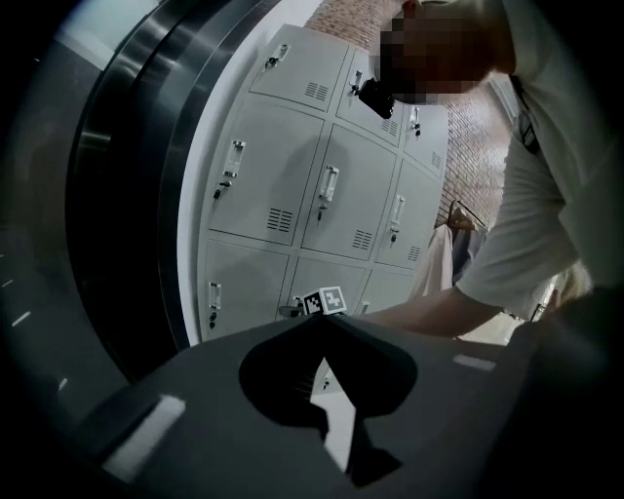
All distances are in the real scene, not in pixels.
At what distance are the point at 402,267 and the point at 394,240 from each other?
0.474 ft

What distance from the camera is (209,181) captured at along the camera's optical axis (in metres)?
0.332

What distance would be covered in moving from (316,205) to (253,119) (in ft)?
0.994

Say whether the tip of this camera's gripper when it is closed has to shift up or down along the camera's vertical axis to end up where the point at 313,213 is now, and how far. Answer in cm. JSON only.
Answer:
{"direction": "up", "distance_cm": 15.1}

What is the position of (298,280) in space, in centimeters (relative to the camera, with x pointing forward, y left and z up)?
(47.3, 5.2, -11.1)

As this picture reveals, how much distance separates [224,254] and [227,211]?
0.427 ft

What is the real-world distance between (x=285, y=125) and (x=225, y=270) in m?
0.458

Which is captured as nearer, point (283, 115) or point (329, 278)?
point (283, 115)

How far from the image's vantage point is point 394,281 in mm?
587

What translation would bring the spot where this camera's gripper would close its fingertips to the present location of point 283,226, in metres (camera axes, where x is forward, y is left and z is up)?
(0.315, 0.100, 0.112)

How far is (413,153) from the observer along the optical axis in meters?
0.473

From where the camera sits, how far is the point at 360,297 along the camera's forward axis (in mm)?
556

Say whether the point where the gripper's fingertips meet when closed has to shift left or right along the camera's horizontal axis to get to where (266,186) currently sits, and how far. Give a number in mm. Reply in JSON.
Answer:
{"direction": "left", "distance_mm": 141}

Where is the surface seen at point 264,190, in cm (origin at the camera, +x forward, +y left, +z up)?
(38.3, 13.9, 15.6)

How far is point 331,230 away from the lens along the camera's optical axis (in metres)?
0.462

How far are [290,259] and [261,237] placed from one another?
0.361 ft

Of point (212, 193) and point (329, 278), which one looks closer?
point (212, 193)

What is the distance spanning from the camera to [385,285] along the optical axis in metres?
0.577

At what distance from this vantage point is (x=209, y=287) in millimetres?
407

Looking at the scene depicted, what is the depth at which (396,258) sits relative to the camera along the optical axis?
22.11 inches

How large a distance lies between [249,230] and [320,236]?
0.703 feet

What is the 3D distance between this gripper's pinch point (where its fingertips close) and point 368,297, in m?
0.525

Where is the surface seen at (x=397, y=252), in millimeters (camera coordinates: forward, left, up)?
(555, -337, -26)

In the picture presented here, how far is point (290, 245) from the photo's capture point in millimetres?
442
